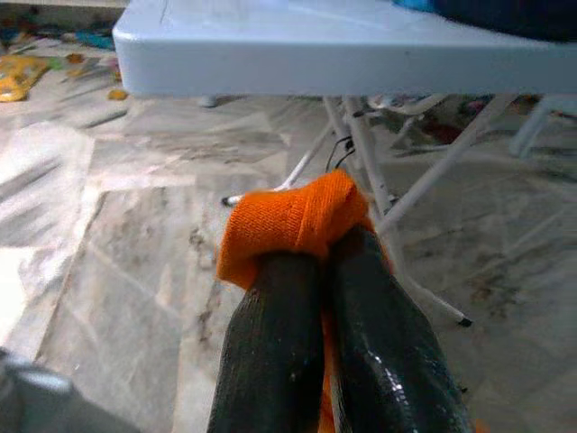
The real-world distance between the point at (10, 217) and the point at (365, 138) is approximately 1.061 metres.
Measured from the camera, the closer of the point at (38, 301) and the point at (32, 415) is the point at (32, 415).
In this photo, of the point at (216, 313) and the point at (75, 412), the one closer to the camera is the point at (75, 412).
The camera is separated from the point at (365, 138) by 0.656 metres.
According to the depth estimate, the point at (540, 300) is 1.011 metres from the camera.
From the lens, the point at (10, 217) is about 1.069 metres away.
